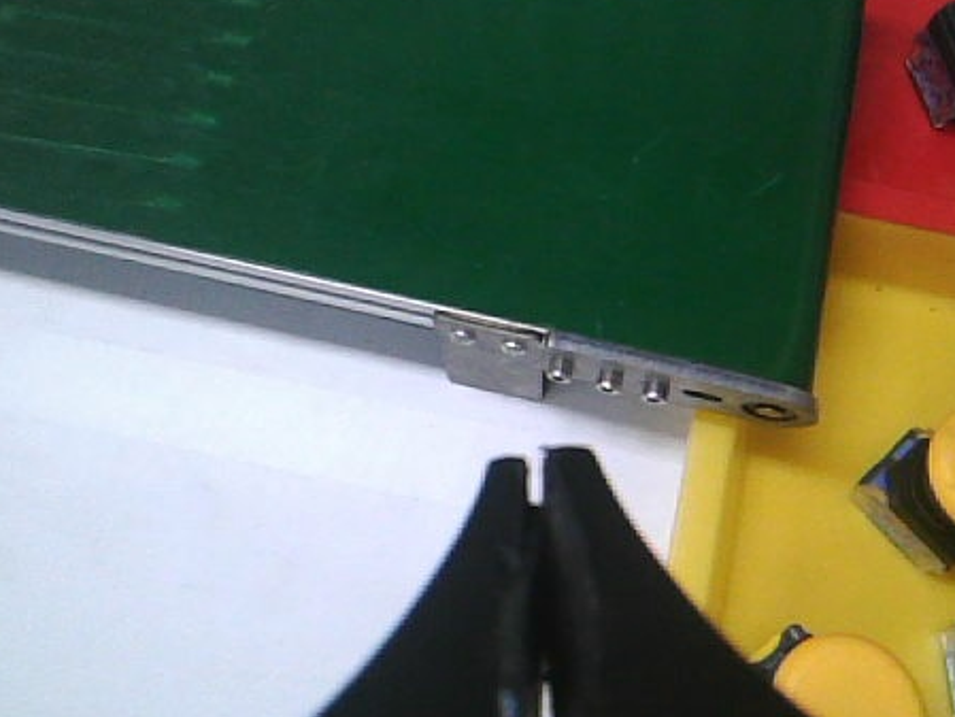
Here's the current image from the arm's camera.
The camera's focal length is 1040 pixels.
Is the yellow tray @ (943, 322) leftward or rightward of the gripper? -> Right
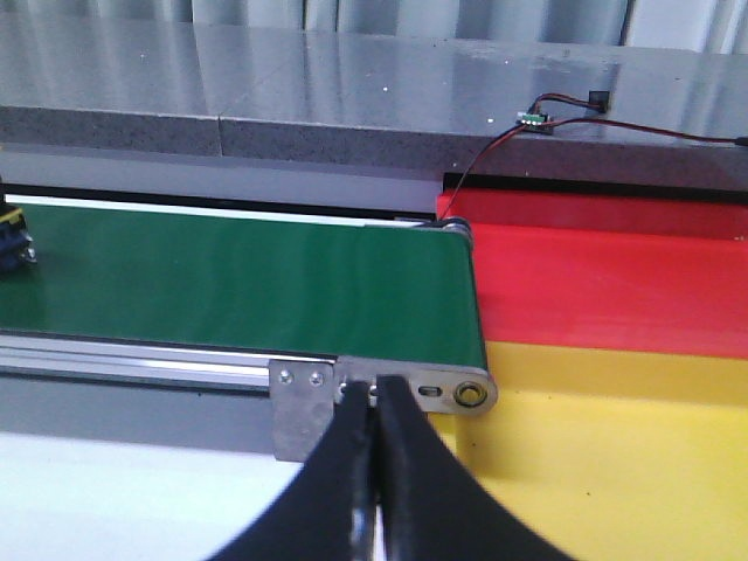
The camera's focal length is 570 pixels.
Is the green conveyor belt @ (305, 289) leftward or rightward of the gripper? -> Left
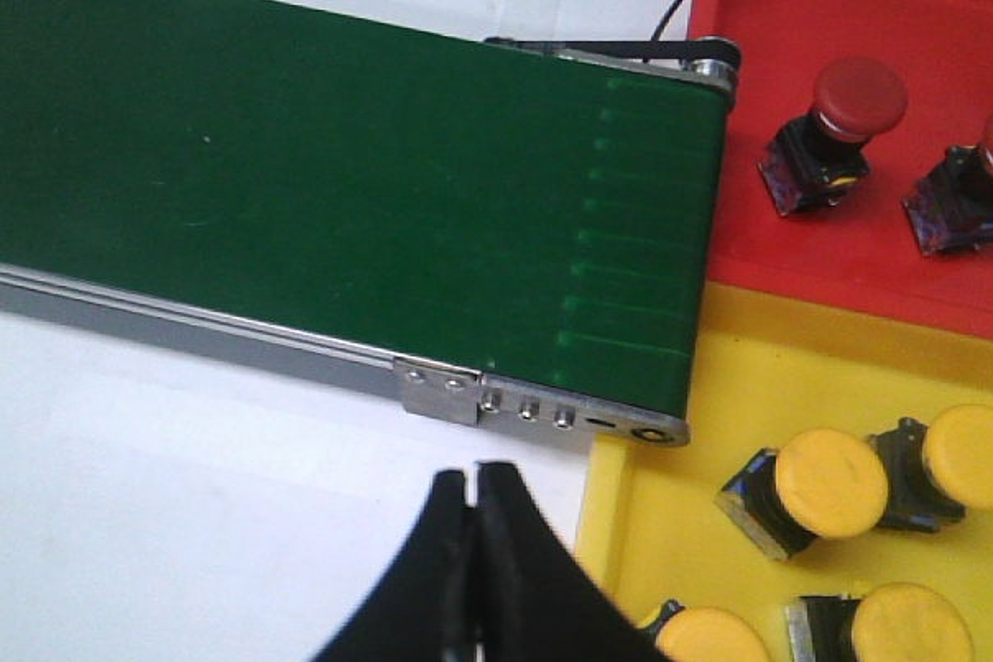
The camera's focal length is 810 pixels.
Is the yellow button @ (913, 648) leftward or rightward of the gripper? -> Right
